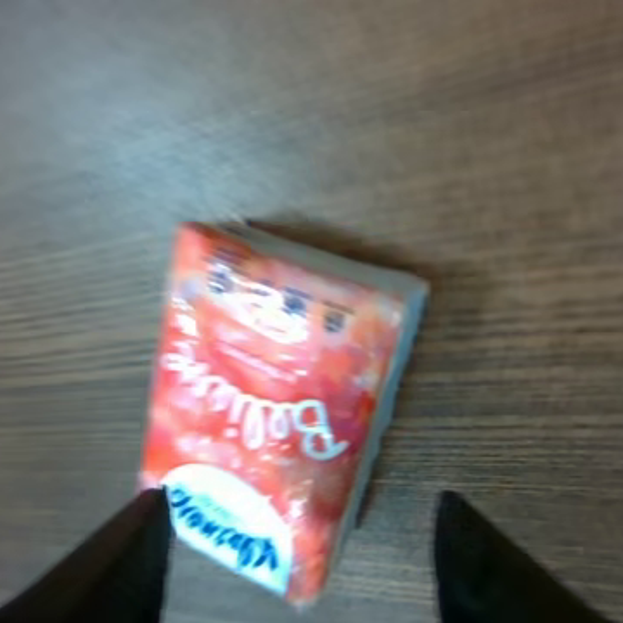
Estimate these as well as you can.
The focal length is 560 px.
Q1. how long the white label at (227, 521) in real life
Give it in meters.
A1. 0.034

